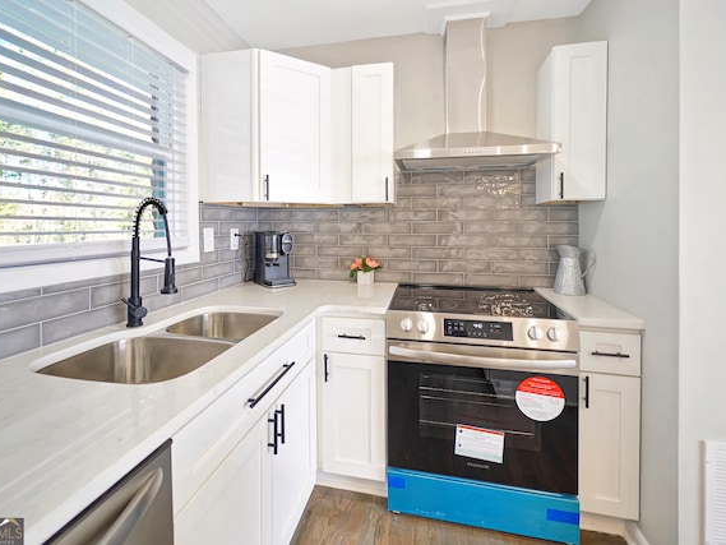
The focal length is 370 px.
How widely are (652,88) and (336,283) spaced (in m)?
1.82

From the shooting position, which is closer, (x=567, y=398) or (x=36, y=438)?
(x=36, y=438)

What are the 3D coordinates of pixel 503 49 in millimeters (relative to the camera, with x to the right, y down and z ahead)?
(837, -1339, 2261)

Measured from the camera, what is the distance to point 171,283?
1.31 meters

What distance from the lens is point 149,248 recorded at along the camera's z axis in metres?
1.60

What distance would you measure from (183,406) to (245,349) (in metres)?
0.38

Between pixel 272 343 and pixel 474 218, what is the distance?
1.61m

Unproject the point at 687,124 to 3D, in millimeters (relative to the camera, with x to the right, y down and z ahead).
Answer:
(1098, -503, 1303)

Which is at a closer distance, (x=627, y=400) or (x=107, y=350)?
(x=107, y=350)

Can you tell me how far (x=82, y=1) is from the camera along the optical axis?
1.24 metres

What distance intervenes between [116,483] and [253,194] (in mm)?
1514

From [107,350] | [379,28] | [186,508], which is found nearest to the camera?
[186,508]

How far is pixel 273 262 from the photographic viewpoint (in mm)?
2327

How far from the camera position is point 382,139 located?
211cm

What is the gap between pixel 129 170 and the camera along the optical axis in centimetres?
150

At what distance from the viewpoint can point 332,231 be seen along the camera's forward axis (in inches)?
100

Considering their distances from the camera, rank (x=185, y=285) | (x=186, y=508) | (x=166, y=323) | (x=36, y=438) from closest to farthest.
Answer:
(x=36, y=438)
(x=186, y=508)
(x=166, y=323)
(x=185, y=285)

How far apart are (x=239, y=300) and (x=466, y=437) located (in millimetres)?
1277

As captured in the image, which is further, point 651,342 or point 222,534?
point 651,342

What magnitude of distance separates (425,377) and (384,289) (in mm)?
694

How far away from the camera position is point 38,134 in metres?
1.12

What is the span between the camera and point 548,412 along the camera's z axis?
1608 mm

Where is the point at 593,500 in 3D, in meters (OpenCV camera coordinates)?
(1.00, 0.99, 1.65)
